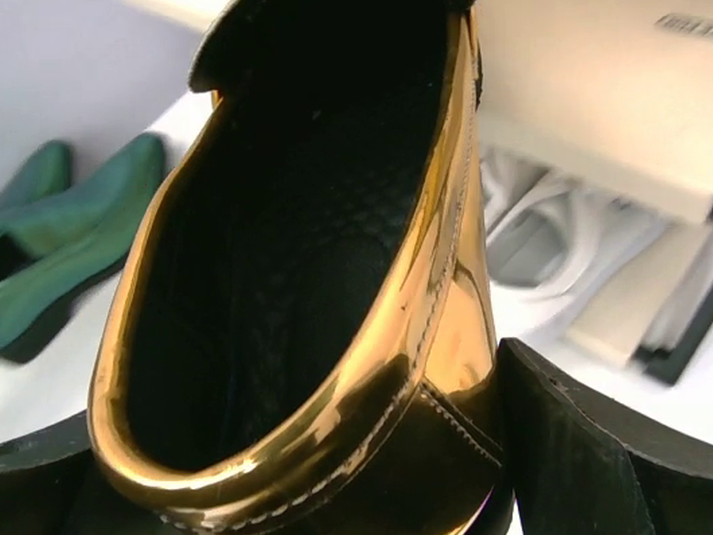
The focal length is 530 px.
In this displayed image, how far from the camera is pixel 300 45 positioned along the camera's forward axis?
0.144 m

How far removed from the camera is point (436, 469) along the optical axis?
95mm

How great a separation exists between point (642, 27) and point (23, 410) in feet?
2.046

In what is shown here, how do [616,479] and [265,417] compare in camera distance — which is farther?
[265,417]

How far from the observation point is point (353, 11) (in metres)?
0.140

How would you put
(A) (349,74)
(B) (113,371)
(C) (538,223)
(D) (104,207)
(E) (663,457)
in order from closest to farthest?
(E) (663,457)
(B) (113,371)
(A) (349,74)
(C) (538,223)
(D) (104,207)

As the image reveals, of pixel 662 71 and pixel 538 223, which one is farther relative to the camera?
pixel 538 223

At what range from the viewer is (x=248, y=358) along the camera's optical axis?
13.4 centimetres

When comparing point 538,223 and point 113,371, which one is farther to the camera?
point 538,223

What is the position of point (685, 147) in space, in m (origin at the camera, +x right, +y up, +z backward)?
(0.134, 0.049, -0.207)

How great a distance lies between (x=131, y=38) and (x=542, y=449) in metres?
0.747

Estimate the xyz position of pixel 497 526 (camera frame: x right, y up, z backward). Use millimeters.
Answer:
(31, -58, -114)

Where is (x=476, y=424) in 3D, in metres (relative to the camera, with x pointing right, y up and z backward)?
(0.024, -0.031, -0.103)

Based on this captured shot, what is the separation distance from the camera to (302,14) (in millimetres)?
138

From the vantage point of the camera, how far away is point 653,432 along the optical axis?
81 mm

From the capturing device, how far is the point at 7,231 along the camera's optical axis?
595mm

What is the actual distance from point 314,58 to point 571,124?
136 mm

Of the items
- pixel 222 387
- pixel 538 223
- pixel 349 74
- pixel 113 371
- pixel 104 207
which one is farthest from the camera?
pixel 104 207

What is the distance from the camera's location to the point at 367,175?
161 millimetres

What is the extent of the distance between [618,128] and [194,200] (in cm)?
18.3

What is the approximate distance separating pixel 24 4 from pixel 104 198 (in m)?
0.231

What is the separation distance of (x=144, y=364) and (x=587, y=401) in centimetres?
8.2

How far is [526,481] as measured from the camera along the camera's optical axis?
4.50 inches
